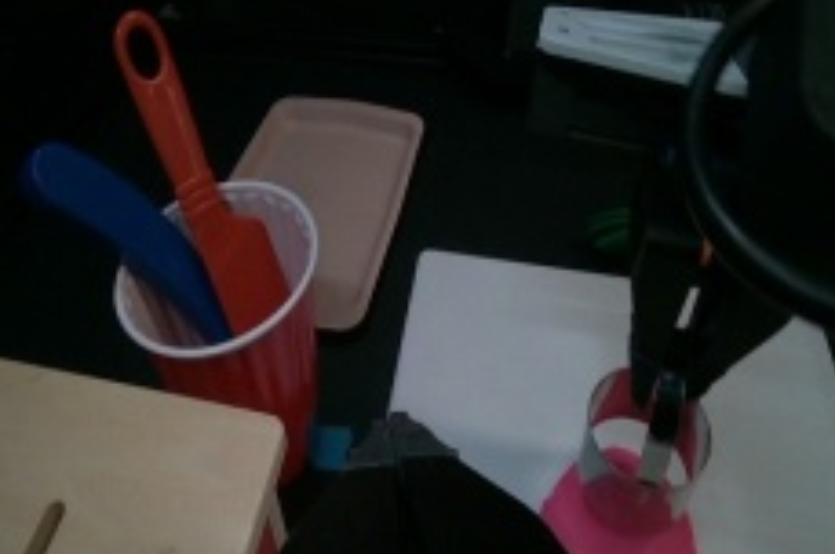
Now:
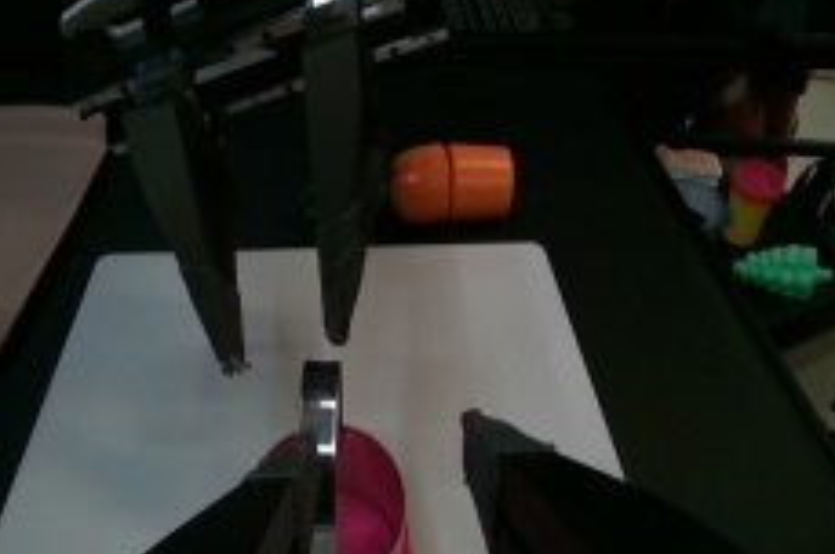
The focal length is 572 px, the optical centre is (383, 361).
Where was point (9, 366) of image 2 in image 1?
[366, 330]
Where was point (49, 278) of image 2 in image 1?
[385, 261]
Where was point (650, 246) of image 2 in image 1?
out of view
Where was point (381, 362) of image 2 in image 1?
hidden
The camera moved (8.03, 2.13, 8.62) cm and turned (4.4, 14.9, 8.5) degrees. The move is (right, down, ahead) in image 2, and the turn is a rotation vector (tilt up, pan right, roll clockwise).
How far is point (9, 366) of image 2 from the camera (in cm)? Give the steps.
In image 1: (366, 330)
Lens distortion: small
Corrected for the turn = (366, 330) rotated by (-4.4, -14.9, -8.5) degrees = (212, 388)
Parallax in x = 212 - 9 = 203 px
Pixels from centre = 212 - 383 = -171 px
Depth = (focal length * move right - pixels from centre * move ahead) / parallax = (572 * 8.03 - (-171) * 8.62) / 203 = (4593.16 - (-1474.02)) / 203 = 6067.18 / 203 = 29.9 cm
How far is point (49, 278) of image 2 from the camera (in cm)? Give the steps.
In image 1: (385, 261)
Lens distortion: small, but non-square pixels can throw off triangulation
Depth ≈ 32.9 cm
